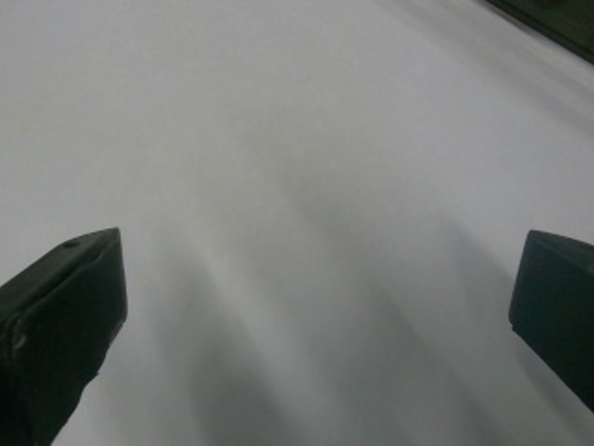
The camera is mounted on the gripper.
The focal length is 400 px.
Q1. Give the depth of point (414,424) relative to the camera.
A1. about 4.4 in

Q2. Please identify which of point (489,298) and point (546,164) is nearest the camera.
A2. point (489,298)

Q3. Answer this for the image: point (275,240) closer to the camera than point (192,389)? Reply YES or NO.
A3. NO

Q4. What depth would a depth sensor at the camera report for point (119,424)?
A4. about 4.3 in

